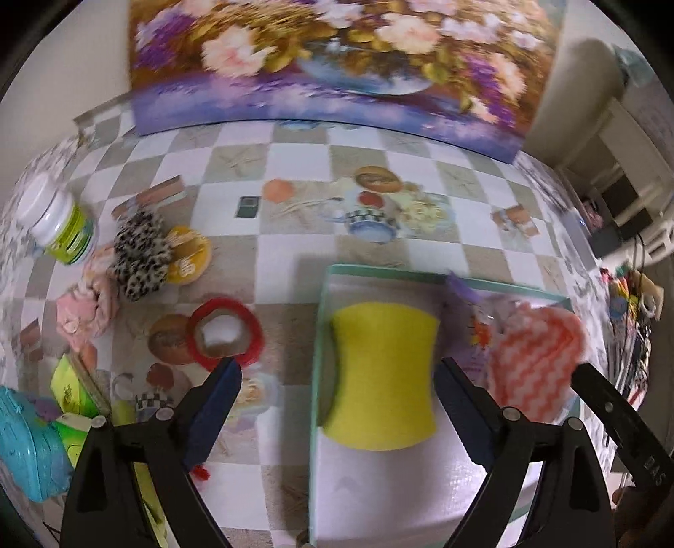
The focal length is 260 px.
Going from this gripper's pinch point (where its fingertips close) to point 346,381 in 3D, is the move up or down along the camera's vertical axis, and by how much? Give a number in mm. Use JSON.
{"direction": "down", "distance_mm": 21}

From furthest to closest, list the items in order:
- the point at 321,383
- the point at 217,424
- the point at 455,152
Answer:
1. the point at 455,152
2. the point at 321,383
3. the point at 217,424

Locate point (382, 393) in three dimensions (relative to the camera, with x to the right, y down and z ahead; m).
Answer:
(0.029, 0.064, 0.149)

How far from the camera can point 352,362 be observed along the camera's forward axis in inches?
6.05

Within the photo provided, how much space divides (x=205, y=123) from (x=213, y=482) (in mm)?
384

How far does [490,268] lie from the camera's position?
24.1 cm

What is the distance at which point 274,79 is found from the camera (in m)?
0.224

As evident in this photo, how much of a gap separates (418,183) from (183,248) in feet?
0.801

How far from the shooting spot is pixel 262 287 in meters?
0.196

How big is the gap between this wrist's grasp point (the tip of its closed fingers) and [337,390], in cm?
3.3

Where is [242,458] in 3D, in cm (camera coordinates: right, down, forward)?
(-6.7, 12.1, 14.9)

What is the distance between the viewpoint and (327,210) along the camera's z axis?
22.9cm

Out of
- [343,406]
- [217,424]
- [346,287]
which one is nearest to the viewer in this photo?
[217,424]

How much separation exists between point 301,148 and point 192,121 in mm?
161

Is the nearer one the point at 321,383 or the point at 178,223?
the point at 321,383

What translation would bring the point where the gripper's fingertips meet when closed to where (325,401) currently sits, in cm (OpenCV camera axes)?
(-0.7, 4.0, 3.2)

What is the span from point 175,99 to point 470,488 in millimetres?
531

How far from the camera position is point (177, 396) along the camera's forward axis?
0.155 metres

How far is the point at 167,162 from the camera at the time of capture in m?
0.226

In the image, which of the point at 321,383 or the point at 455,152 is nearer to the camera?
the point at 321,383

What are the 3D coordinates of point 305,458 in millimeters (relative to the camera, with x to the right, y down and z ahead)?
(-22, 121, 156)

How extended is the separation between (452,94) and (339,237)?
0.264 metres

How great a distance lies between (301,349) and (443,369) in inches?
4.35

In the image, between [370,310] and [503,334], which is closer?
[370,310]

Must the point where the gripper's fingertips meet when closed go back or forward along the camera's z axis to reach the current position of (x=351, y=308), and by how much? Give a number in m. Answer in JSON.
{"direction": "forward", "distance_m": 0.035}

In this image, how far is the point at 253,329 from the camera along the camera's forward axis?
0.169 meters

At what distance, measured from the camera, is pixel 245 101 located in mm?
241
